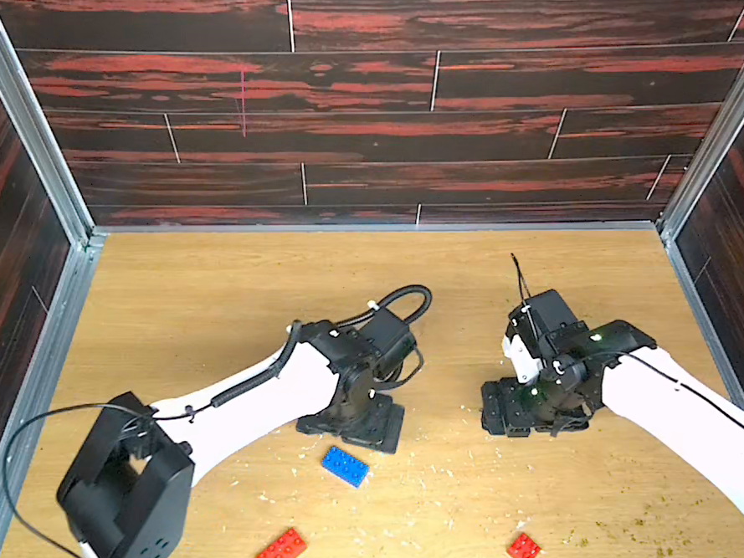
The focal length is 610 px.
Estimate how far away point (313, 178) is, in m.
1.158
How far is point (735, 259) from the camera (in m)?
1.052
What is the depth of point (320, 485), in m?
0.903
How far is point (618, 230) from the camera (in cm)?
123.1
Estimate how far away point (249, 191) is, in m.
1.177
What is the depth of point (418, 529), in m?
0.864
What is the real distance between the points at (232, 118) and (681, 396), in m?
0.802
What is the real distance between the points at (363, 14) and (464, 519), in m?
0.744
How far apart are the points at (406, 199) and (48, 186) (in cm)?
67.1
